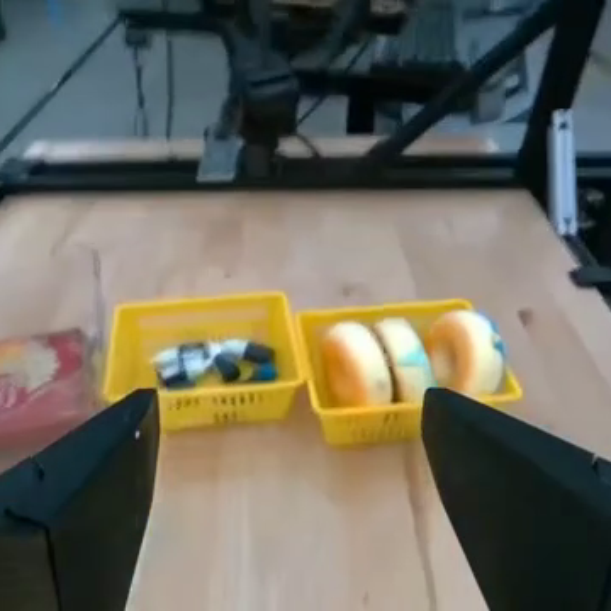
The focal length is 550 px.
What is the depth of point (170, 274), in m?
0.63
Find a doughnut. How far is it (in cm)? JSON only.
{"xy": [353, 357], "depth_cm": 41.5}
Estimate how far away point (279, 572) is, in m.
0.36
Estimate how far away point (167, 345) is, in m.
0.52
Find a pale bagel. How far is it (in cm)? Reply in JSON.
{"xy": [409, 364], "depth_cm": 41.9}
